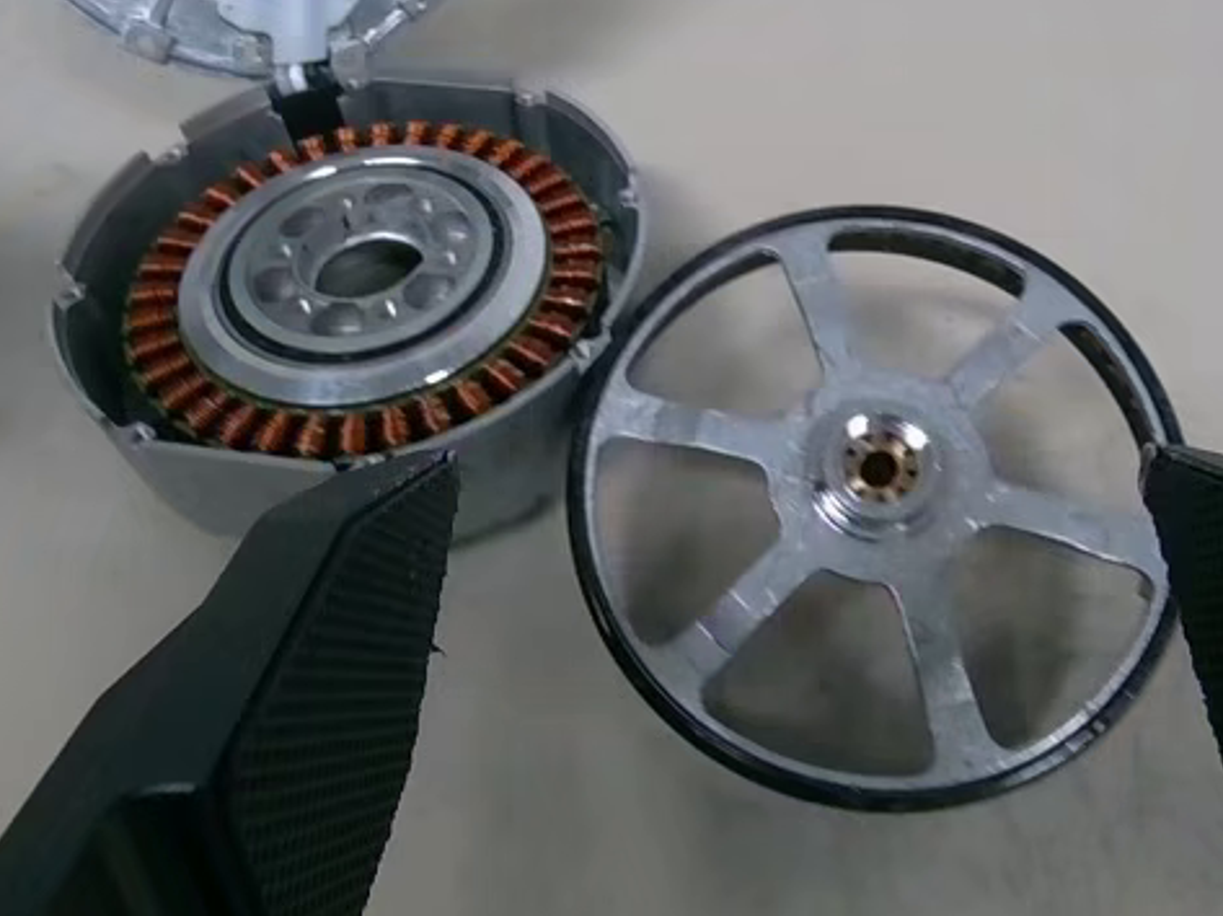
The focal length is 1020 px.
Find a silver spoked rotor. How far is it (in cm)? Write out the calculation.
Location: (882, 477)
Edge pixels: (875, 210), (875, 806)
Span in pixels = 806 - 210 = 596 px
Real span ~ 8.3 cm
Distance = focal length * real span / span in pixels = 1020 * 8.3 / 596 = 14.2 cm
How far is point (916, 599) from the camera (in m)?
0.132
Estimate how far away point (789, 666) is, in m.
0.145
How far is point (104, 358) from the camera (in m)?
0.160
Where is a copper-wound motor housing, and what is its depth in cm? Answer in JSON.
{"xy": [226, 451], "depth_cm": 14.1}
